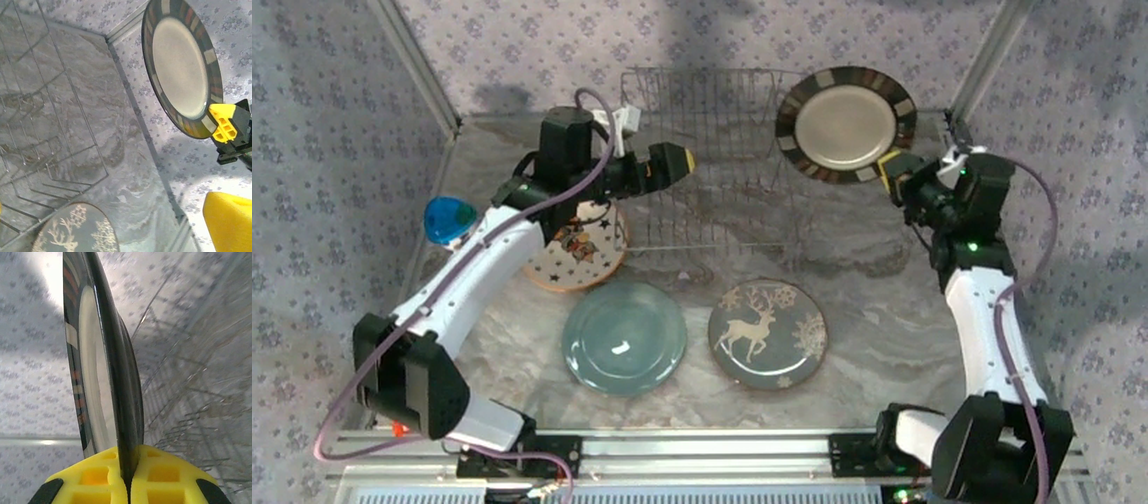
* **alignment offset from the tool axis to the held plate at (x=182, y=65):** 13 cm right, then 2 cm up.
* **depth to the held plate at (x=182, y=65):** 33 cm.
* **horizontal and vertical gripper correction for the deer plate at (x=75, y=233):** 5 cm left, then 29 cm down.
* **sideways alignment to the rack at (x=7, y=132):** 17 cm left.
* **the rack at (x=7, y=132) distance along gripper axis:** 26 cm.
